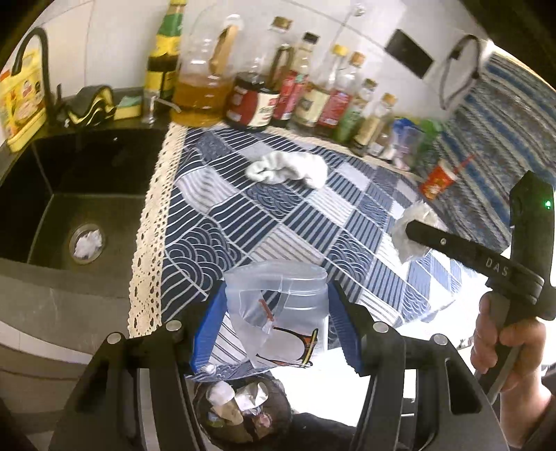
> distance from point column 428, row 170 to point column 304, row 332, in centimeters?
Somewhere around 87.4 cm.
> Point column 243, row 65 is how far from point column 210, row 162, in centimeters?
Straight line: 22.5 cm.
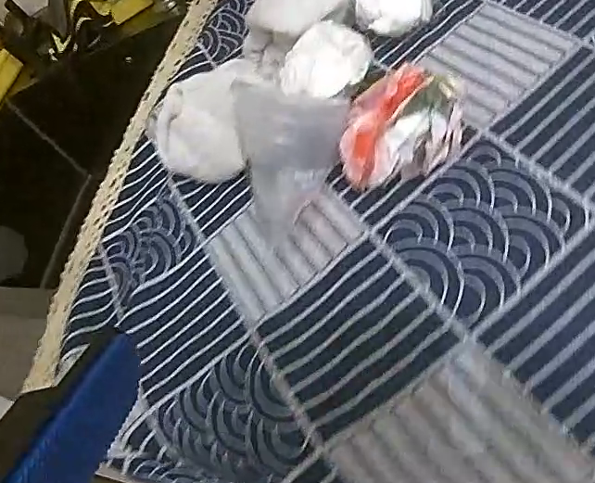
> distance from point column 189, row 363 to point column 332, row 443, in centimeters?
Somewhere around 9.5 cm.
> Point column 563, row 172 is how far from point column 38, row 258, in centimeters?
Straight line: 74.5 cm.
